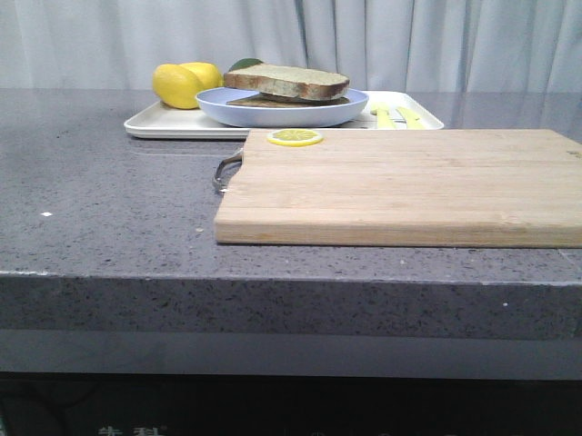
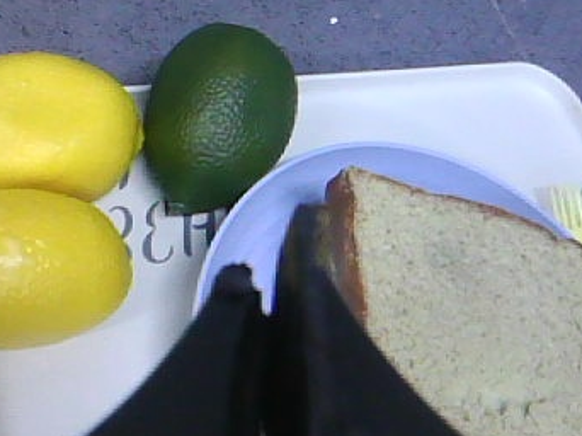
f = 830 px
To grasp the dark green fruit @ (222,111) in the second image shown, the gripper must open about 6.3 centimeters.
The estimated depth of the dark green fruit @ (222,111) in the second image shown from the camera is 33.7 centimeters.
